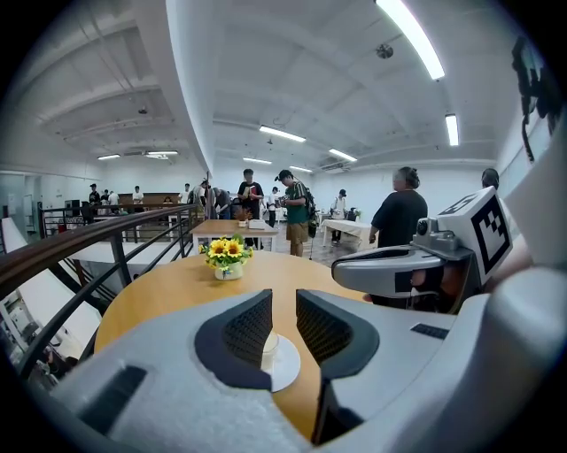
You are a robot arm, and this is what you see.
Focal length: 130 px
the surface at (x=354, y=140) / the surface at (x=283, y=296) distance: 5.19 metres.
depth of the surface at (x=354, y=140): 3.78 metres.
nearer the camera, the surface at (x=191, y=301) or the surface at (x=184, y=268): The surface at (x=191, y=301).
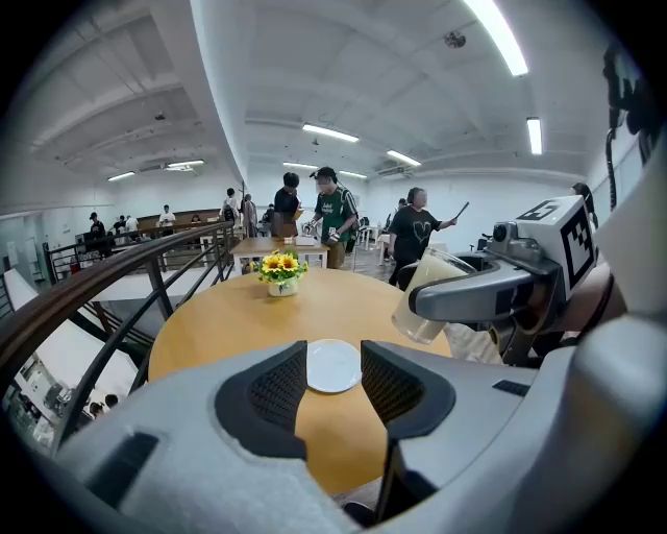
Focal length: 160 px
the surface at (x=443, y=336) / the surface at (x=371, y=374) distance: 0.47 metres.
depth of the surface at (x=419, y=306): 0.10 metres.
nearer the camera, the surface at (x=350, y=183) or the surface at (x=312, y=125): The surface at (x=312, y=125).
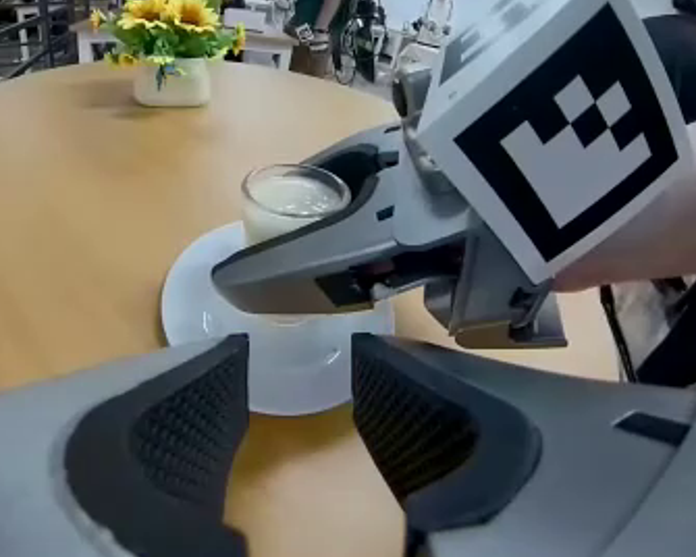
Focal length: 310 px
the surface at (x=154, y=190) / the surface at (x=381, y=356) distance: 0.27 metres.
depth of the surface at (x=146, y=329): 0.17 metres.
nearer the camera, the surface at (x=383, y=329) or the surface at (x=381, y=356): The surface at (x=381, y=356).
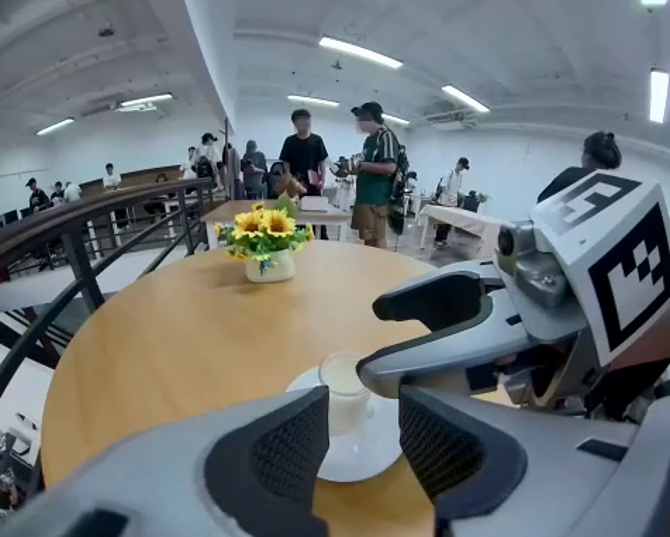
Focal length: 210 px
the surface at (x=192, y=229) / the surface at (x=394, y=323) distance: 2.03 metres.
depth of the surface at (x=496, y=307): 0.10 metres.
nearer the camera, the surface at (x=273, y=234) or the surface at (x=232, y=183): The surface at (x=273, y=234).
